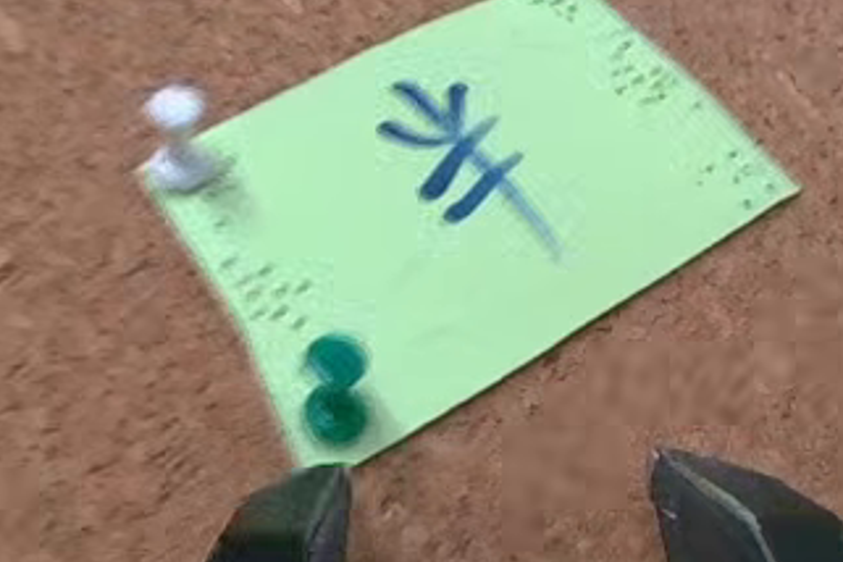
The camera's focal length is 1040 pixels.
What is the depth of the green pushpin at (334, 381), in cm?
12.2
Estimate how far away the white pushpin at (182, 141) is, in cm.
13.9
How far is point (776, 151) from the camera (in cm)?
14.8
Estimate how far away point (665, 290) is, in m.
0.136
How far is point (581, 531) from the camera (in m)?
0.119
